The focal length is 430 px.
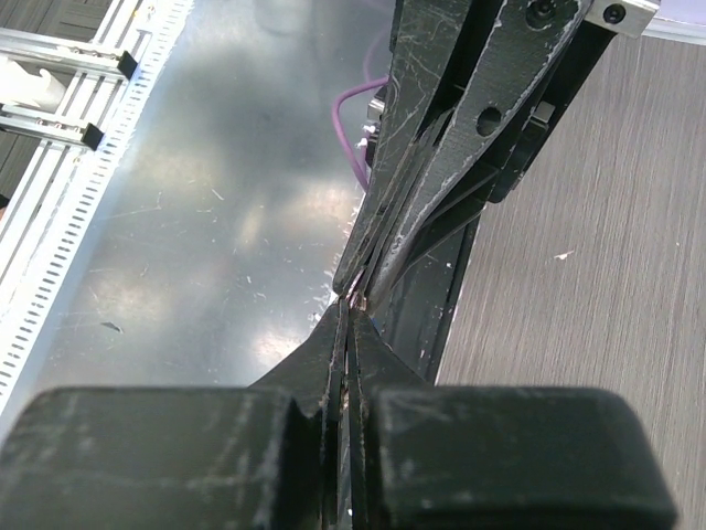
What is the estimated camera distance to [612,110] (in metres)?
0.527

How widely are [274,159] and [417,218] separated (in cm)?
43.7

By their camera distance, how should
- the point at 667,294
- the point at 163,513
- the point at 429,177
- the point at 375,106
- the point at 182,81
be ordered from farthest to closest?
1. the point at 182,81
2. the point at 667,294
3. the point at 375,106
4. the point at 429,177
5. the point at 163,513

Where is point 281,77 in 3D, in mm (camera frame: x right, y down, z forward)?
(-99, -253, 583)

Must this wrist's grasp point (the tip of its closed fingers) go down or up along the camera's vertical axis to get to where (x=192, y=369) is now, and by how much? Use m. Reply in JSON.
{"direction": "down", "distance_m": 0.103}

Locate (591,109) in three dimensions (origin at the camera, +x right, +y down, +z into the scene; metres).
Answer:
(0.294, -0.191, 0.530)

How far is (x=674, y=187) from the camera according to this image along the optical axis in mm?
496

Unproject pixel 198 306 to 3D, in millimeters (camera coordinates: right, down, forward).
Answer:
(-187, 50, 515)

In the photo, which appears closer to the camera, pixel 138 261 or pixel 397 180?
pixel 397 180

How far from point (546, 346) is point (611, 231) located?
0.507ft

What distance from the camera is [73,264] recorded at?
0.547m

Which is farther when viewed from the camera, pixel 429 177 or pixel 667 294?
pixel 667 294

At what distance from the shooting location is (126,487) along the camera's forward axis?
30 mm

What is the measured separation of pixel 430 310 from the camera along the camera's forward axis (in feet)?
1.598

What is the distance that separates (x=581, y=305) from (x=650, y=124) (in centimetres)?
24.4

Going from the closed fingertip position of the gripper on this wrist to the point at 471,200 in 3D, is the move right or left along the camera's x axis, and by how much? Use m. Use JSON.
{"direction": "right", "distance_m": 0.055}

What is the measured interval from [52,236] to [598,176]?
0.690 metres

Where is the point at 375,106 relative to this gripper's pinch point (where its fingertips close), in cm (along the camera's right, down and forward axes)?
(1.3, -9.3, 5.5)

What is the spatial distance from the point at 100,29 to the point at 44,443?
79.4 centimetres

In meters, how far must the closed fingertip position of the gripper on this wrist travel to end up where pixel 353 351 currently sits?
0.049

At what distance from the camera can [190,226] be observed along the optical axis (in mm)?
541

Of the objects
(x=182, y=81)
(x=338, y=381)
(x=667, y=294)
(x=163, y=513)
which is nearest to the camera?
(x=163, y=513)

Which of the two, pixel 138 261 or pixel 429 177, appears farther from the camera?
pixel 138 261

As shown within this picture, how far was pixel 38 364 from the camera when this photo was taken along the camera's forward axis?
0.519 meters

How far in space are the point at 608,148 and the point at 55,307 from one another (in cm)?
70.7

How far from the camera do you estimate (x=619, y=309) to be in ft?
1.536

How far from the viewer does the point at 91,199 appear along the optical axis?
568 millimetres
